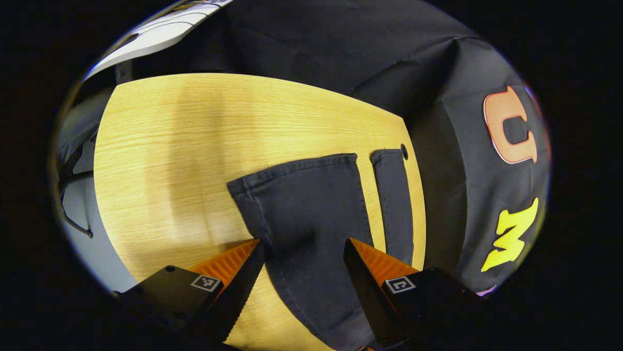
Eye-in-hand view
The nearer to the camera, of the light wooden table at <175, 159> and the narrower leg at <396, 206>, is the light wooden table.
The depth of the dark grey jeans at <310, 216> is eighteen centimetres.
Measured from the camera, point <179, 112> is eleven centimetres away.
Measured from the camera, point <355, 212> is twenty-three centimetres away.
